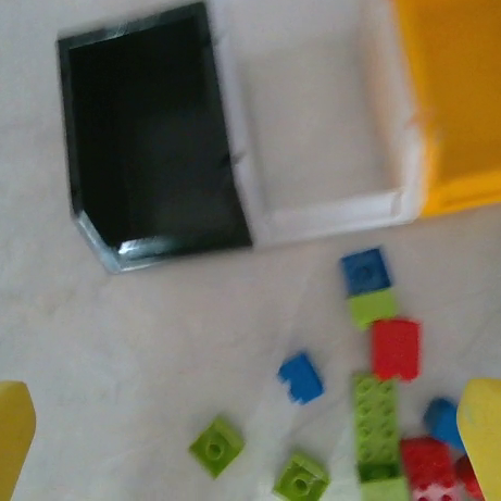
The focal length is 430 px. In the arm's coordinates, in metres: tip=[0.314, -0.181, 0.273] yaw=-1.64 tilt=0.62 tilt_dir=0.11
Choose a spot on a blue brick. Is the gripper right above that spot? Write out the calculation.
Blue brick: pixel (297, 371)
Where the gripper would land: (284, 333)
Gap right in the image ~ 0.010 m
Gap up in the image ~ -0.025 m
Image right, in the arm's axes = (cos(yaw), sin(yaw)) = (cos(-1.64), sin(-1.64)) = (-0.069, -0.998)
Image up, in the arm's axes = (-sin(yaw), cos(yaw)) = (0.998, -0.069)
Move = gap right * image right + gap up * image up = 0.010 * (-0.069, -0.998) + (-0.025) * (0.998, -0.069) = (-0.026, -0.008) m
Target = tip + move = (0.314, -0.181) + (-0.026, -0.008) = (0.288, -0.189) m
Length of the move = sqrt((-0.026)**2 + (-0.008)**2) = 0.027 m
Lined up (within 0.02 m)? 0.027 >= 0.02, so no
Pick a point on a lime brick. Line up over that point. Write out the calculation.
Lime brick: pixel (220, 443)
Where the gripper would land: (284, 333)
Gap right in the image ~ -0.050 m
Gap up in the image ~ -0.082 m
Image right, in the arm's axes = (cos(yaw), sin(yaw)) = (cos(-1.64), sin(-1.64)) = (-0.069, -0.998)
Image up, in the arm's axes = (-sin(yaw), cos(yaw)) = (0.998, -0.069)
Move = gap right * image right + gap up * image up = -0.050 * (-0.069, -0.998) + (-0.082) * (0.998, -0.069) = (-0.078, 0.056) m
Target = tip + move = (0.314, -0.181) + (-0.078, 0.056) = (0.236, -0.125) m
Length of the move = sqrt((-0.078)**2 + 0.056**2) = 0.096 m
Lined up before moving (within 0.02 m)? 0.096 >= 0.02, so no
